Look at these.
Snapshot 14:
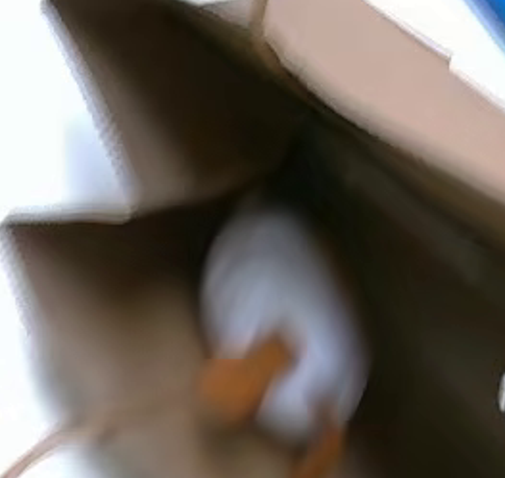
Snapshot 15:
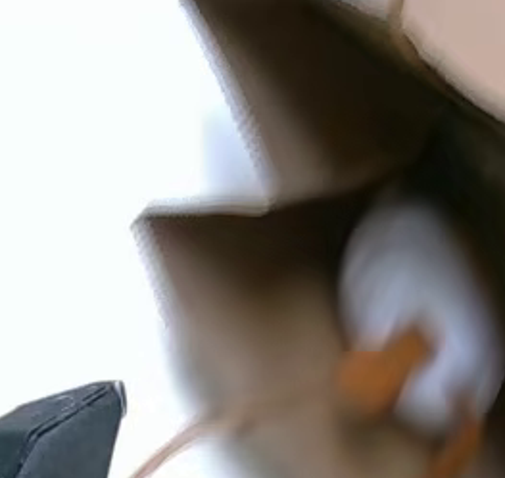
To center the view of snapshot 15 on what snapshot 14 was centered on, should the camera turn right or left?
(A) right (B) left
A
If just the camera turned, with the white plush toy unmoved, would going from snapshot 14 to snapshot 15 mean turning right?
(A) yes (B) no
B
